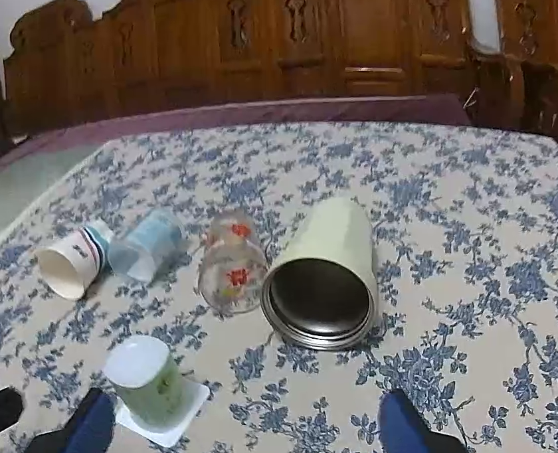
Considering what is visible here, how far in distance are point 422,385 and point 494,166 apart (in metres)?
0.443

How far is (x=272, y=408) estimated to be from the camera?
11.27 inches

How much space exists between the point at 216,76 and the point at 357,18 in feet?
1.858

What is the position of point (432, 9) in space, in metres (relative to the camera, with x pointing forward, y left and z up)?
(1.194, -0.528, 0.757)

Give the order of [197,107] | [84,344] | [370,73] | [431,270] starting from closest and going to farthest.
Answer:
[84,344] < [431,270] < [370,73] < [197,107]

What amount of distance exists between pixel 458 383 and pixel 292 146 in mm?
518

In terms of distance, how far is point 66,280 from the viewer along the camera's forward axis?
0.418 metres

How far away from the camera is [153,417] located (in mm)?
266

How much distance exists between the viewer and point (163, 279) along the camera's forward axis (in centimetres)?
43.9

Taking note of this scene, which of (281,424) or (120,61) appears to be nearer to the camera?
(281,424)

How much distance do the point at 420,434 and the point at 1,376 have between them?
41.5 centimetres

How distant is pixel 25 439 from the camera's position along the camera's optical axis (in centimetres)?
26.7

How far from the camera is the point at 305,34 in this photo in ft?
4.418

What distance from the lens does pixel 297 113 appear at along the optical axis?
1.239 metres

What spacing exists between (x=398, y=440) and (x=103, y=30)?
1866 millimetres

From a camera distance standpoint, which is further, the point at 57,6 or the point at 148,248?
the point at 57,6

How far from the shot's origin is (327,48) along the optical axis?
1.344 meters

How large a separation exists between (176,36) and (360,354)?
1504mm

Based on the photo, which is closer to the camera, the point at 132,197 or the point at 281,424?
the point at 281,424

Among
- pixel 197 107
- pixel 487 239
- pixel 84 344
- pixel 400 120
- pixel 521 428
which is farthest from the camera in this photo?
pixel 197 107

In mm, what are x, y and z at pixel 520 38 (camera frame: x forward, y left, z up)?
(1133, -837, 683)

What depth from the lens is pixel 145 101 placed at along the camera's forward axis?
1.594 m

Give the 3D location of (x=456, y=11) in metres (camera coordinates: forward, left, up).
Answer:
(1.170, -0.610, 0.753)
